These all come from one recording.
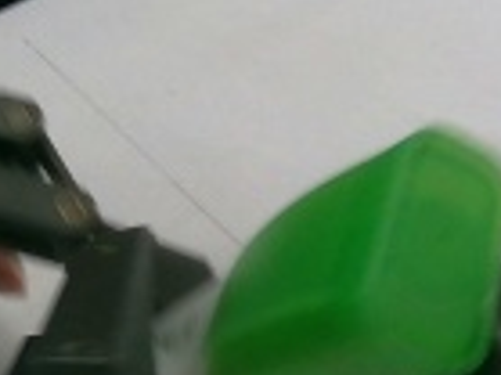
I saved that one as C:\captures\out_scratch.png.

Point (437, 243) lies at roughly 0.077 m from the camera.
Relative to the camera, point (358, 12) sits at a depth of 0.381 m.
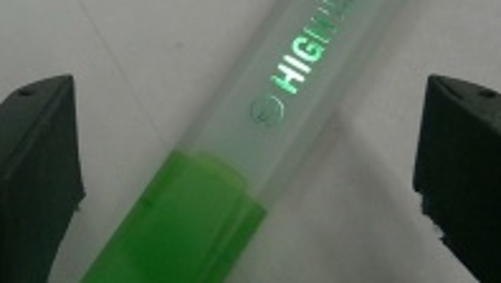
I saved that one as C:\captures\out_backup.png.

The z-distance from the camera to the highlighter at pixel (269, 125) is 0.118 m.
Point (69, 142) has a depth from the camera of 0.091 m.
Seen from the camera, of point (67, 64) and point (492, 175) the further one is point (67, 64).
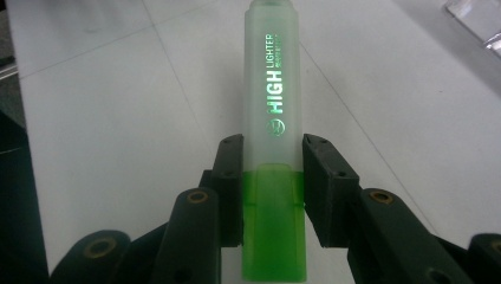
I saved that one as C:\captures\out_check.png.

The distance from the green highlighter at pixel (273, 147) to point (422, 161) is 0.113 m.
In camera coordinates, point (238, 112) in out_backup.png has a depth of 0.119 m.
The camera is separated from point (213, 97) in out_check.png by 0.175 m.
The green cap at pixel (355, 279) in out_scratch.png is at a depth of 0.074 m.
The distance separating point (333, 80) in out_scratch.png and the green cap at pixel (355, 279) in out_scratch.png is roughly 0.274 m.
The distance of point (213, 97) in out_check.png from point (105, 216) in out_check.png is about 0.099 m.
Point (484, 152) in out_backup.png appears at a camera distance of 0.084 m.
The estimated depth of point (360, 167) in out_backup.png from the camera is 0.128 m.
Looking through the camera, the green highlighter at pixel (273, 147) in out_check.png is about 0.091 m away.
